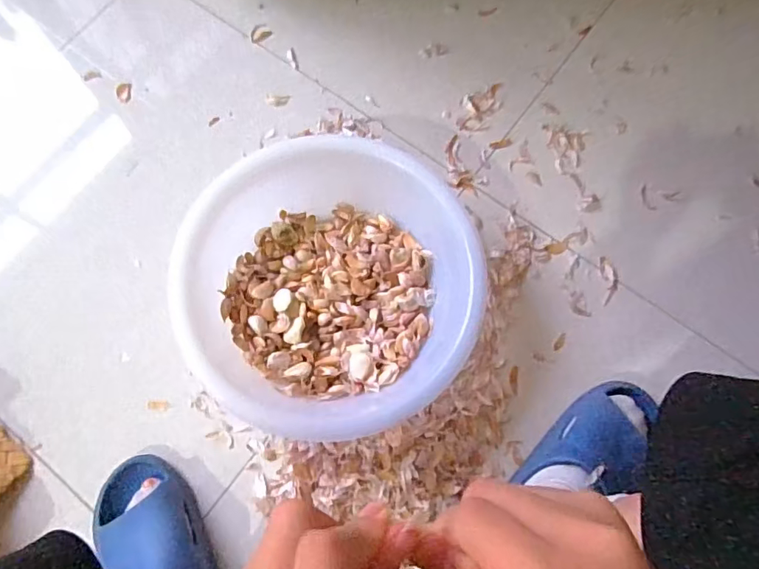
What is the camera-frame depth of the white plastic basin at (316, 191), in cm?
59.1
